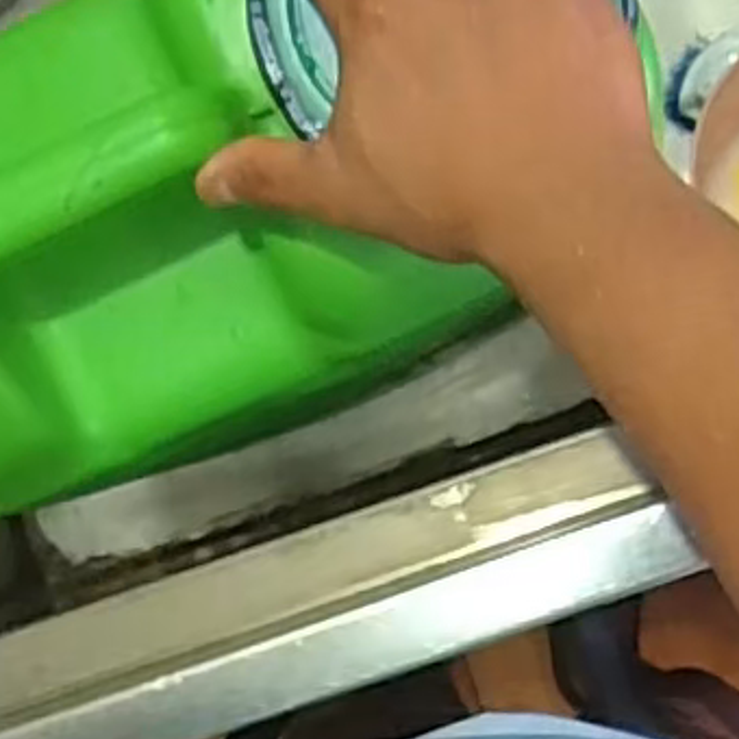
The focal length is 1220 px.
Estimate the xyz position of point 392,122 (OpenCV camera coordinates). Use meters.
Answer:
(0.007, -0.069, 0.350)

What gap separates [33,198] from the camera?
39.6cm

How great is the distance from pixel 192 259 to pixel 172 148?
65 millimetres

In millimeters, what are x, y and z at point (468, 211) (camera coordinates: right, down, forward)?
(28, -44, 346)

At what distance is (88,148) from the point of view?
39.7 centimetres

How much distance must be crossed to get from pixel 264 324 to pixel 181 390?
0.130ft

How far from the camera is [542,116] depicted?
34.3cm

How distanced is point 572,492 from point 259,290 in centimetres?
14.0

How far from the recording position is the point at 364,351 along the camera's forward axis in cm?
46.7

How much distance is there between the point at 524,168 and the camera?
0.342m

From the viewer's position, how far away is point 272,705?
399 mm

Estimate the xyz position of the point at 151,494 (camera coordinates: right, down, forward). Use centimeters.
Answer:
(-14.6, 8.5, 83.2)

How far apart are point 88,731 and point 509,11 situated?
0.261 metres

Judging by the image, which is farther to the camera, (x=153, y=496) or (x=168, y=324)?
(x=153, y=496)

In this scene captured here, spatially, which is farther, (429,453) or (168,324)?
(429,453)

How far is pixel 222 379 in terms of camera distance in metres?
0.466

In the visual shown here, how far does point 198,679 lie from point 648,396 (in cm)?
18.6

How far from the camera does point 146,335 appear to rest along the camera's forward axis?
0.461 m

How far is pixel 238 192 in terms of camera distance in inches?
15.58

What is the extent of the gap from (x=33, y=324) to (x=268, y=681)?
15.8 centimetres
